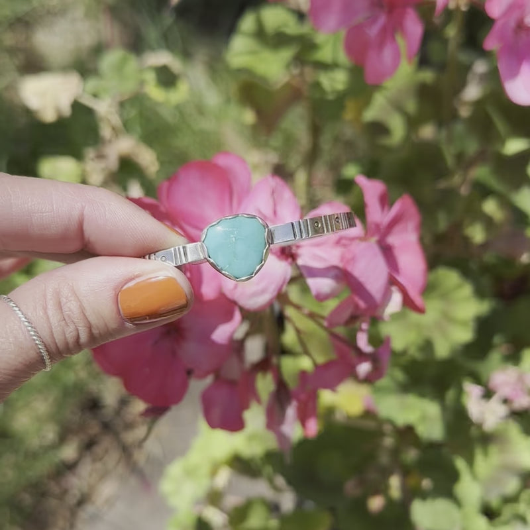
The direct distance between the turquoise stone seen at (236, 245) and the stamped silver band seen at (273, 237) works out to 0.8 centimeters.
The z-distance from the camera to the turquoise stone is 18.8 centimeters.
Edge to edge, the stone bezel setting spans 1.4 centimeters.
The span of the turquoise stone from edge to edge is 1.3 centimeters.
